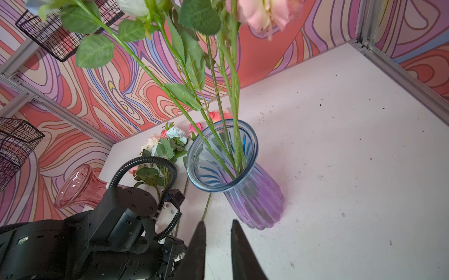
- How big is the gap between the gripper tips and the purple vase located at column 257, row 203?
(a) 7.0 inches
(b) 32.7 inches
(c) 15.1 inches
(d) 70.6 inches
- a
